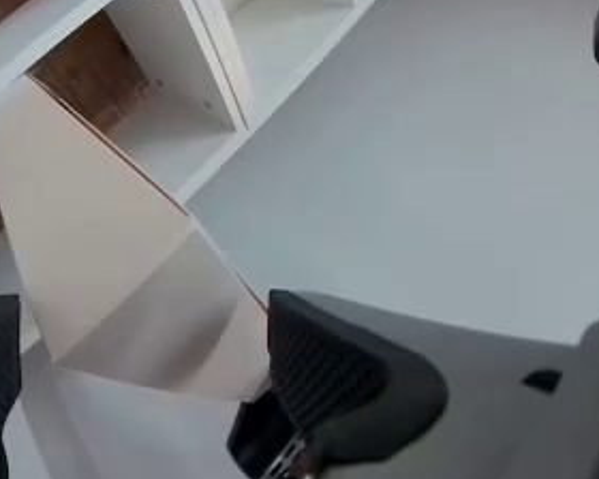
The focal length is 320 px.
(1) Less than 100 cm between the lens and the point at (236, 167)? Reply YES or NO.
Solution: YES
(2) What's nearer the camera in this picture, the point at (150, 43) or the point at (294, 259)?
Solution: Closer: the point at (150, 43)
(3) How far off is the point at (101, 41) from the point at (294, 259)? Answer in cm.
Solution: ~57.6 cm
